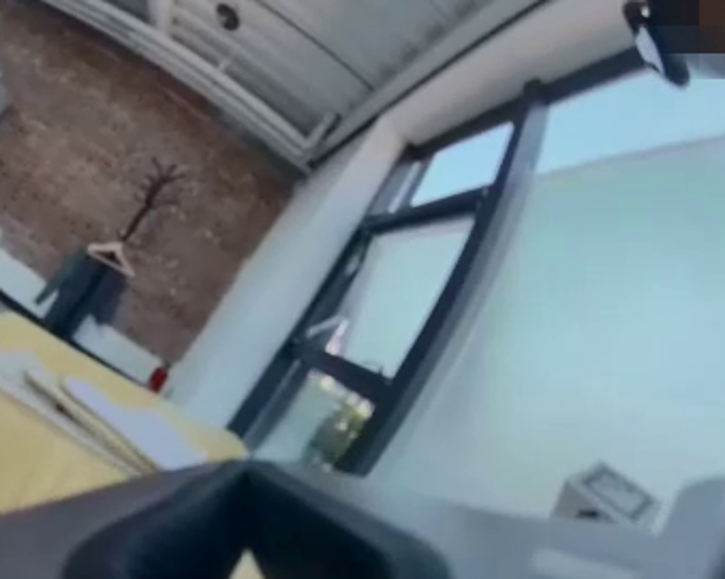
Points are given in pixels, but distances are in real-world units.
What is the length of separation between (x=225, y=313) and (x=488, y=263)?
1725mm

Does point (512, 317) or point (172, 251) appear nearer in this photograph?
point (512, 317)

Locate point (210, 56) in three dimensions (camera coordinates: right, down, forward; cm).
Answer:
(-125.8, -227.5, 245.1)

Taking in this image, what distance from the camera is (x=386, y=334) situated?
4.905 ft

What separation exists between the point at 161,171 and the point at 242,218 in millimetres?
824

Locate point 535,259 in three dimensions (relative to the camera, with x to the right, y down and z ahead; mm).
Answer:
(574, -98, 1086)

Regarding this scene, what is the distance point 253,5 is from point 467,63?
156.9 cm

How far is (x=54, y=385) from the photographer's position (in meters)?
0.297

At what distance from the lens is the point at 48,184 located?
68.22 inches

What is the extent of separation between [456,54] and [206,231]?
223.0 cm

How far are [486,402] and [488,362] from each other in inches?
4.96

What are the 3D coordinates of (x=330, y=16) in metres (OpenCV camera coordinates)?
(-0.072, -1.792, 1.798)

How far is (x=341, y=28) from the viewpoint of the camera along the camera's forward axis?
73.97 inches

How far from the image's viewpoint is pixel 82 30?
1.781 metres

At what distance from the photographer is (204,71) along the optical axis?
213.7 cm

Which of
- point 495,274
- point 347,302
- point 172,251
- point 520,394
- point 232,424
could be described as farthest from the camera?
point 172,251

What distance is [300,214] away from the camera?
222.5 cm

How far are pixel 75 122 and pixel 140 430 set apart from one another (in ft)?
9.993

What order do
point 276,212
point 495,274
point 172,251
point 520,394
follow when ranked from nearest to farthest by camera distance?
point 520,394 < point 495,274 < point 172,251 < point 276,212

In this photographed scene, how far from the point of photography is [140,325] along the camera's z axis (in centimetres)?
219.4

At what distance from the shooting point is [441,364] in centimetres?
101.6

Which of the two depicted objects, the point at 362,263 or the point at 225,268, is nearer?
the point at 362,263

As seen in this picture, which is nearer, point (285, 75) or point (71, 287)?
point (71, 287)
